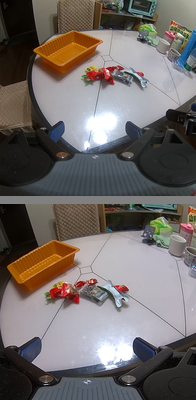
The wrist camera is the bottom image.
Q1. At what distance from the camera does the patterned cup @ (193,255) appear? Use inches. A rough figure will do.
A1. 19 inches

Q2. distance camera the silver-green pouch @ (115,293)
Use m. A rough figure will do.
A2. 0.42 meters

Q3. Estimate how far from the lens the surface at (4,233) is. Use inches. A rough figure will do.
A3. 96 inches

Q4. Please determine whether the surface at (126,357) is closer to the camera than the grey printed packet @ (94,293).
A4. yes

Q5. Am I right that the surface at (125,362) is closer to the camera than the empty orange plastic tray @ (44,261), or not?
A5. yes

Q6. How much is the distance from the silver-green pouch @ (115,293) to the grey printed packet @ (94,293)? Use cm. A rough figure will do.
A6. 6 centimeters

